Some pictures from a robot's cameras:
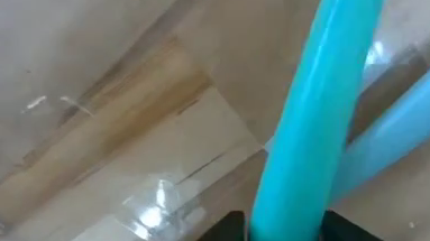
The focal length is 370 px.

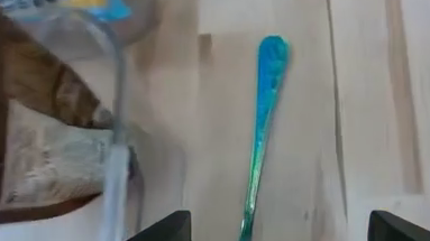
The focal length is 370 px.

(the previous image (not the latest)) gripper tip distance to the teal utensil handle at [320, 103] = 4.1 cm
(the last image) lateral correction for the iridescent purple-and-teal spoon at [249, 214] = left
